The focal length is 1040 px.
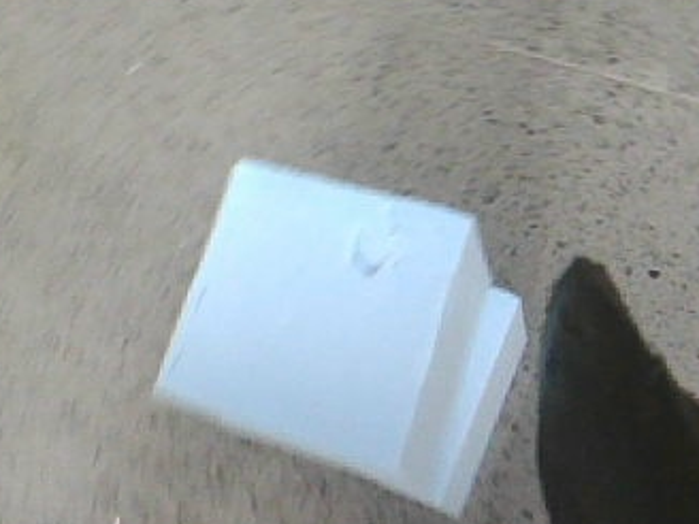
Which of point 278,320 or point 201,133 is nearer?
point 278,320

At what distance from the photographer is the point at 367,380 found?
23.1 centimetres

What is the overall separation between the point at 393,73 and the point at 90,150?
12.1 centimetres

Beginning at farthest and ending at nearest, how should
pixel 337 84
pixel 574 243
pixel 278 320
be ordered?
pixel 337 84 → pixel 574 243 → pixel 278 320

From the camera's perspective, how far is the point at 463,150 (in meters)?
0.369

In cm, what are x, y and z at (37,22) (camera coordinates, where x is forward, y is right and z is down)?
(42.0, -13.0, -9.9)

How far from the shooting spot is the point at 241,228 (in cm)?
24.6

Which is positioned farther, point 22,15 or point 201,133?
point 22,15

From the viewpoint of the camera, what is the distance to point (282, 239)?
0.799 ft

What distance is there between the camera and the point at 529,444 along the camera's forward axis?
33.5cm

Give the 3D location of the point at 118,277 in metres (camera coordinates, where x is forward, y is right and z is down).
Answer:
(0.379, -0.084, 0.006)

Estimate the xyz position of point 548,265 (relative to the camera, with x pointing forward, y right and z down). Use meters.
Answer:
(0.351, 0.065, 0.001)

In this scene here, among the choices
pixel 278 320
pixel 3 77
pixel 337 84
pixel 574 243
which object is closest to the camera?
pixel 278 320

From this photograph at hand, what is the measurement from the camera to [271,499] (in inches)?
13.58

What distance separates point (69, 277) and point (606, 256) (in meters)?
0.190

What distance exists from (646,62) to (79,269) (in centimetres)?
21.5

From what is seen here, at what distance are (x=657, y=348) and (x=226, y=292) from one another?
157 millimetres

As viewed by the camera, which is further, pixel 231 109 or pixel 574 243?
pixel 231 109

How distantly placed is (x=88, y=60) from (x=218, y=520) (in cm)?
18.7

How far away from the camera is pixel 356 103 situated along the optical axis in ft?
1.254

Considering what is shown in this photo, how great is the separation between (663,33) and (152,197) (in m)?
0.192

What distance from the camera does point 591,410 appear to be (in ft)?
0.355

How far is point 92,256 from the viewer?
38.4 cm
